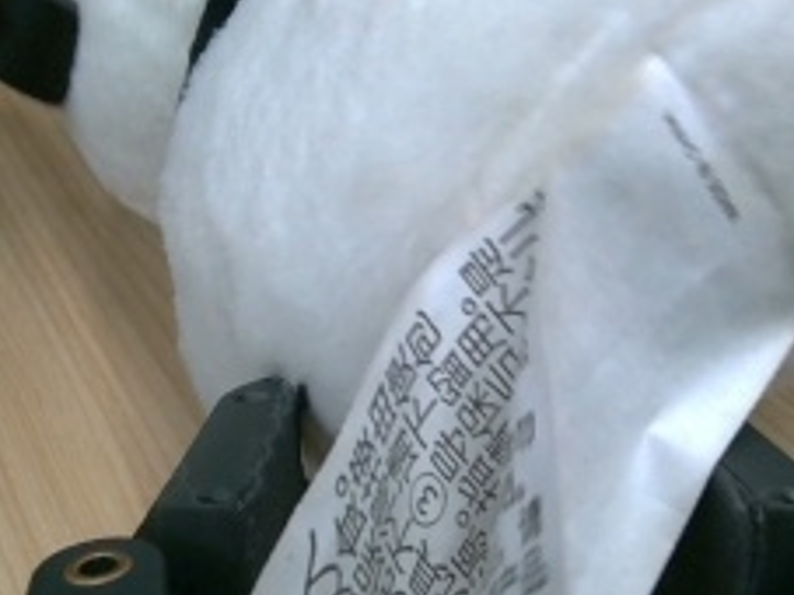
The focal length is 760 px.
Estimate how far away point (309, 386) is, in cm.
10.5
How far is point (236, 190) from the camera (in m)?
0.130
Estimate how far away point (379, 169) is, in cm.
11.0
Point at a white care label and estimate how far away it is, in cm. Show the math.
Pixel: (596, 330)
Edges: (354, 405), (669, 548)
Span in the image = √((669 - 354)² + (548 - 405)²) = 346 px
Actual span ≈ 3.4 cm
Distance = focal length · actual span / span in the image = 760 · 3.4 / 346 = 7.5 cm
